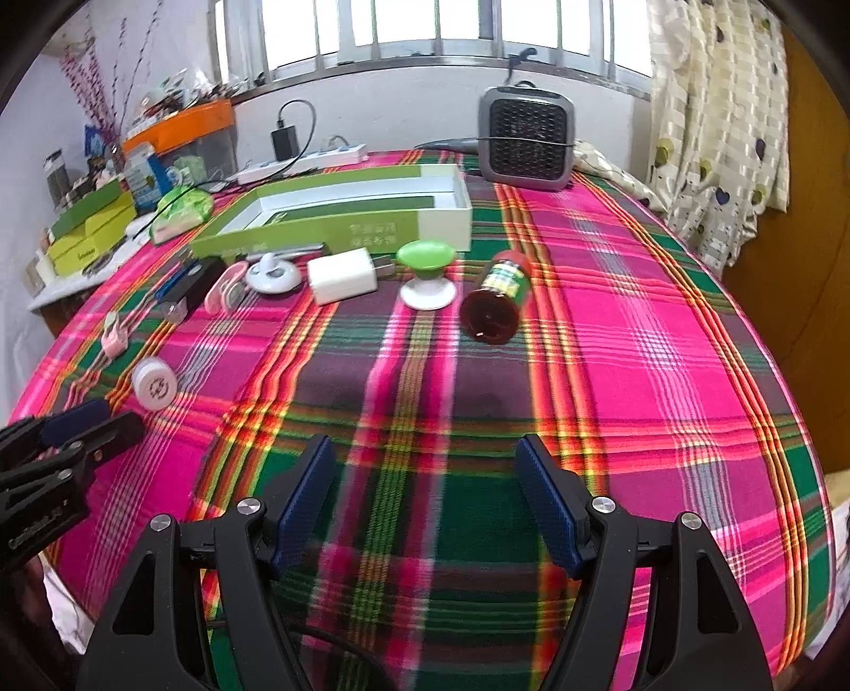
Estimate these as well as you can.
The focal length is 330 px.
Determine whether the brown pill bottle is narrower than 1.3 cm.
No.
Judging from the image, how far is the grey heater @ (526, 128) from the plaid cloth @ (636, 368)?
Roughly 30.3 cm.
